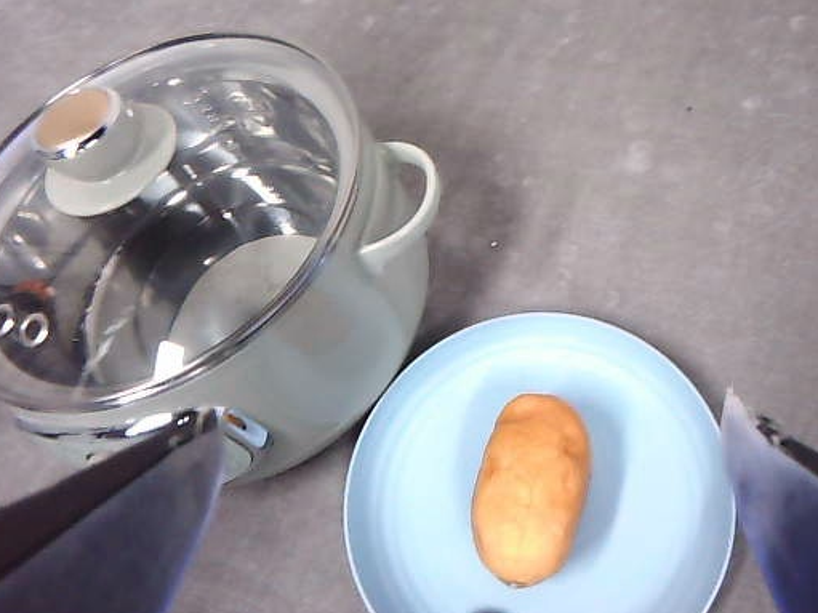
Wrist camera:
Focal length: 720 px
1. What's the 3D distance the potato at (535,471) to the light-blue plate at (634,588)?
Approx. 7.9 cm.
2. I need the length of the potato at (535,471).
Approx. 8.9 cm.
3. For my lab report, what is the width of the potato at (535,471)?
Approx. 5.1 cm.
